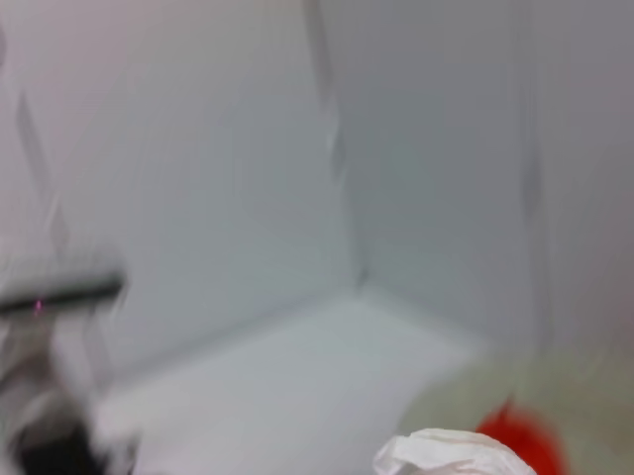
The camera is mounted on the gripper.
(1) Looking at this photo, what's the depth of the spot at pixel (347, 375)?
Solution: Approximately 75.1 cm.
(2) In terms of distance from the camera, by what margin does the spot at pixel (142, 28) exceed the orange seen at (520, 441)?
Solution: Approximately 34.0 cm.
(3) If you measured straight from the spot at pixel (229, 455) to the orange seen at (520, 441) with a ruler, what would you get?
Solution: Approximately 32.1 cm.
